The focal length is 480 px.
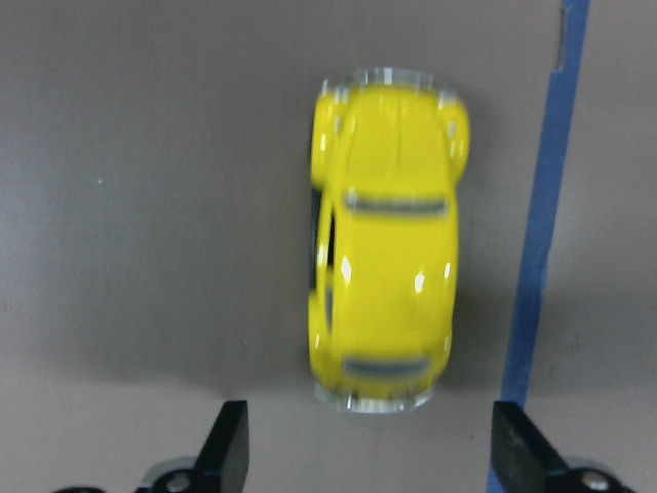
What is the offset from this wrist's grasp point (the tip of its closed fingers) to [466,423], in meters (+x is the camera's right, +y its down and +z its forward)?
(0.039, 0.009, 0.019)

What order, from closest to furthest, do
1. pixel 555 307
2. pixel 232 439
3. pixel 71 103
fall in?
pixel 232 439 < pixel 71 103 < pixel 555 307

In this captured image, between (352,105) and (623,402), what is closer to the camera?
(352,105)

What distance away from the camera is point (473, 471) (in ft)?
0.600

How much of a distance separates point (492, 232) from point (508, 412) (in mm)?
62

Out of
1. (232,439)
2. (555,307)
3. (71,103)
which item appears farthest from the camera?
(555,307)

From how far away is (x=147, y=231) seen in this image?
16.2 cm

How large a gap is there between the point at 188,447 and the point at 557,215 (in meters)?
0.158

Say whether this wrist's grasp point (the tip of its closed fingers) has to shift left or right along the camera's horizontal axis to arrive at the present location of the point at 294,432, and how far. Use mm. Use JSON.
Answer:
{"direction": "left", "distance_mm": 26}

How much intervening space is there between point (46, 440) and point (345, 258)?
132 millimetres

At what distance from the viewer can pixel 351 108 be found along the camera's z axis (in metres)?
0.135

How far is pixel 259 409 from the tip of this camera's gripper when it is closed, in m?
0.041

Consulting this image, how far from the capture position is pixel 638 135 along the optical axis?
0.547 ft

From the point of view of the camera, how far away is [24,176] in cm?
15.7

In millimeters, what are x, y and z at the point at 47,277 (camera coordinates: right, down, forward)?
(-97, 10, 162)

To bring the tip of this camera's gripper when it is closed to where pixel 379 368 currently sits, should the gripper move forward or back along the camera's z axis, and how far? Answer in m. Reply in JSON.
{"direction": "back", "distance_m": 0.025}

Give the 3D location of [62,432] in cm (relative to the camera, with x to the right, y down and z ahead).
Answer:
(-9.7, 6.6, 17.1)

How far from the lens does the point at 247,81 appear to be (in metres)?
0.157

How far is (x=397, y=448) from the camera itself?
7.07 inches

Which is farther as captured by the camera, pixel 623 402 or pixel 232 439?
pixel 623 402

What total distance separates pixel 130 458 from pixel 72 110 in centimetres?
12.4

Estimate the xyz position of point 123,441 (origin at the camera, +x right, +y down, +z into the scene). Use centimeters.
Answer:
(-7.5, 7.0, 17.3)

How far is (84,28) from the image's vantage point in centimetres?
15.1

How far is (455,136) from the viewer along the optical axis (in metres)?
0.142

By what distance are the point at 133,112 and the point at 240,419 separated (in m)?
0.103

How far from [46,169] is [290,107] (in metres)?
0.083
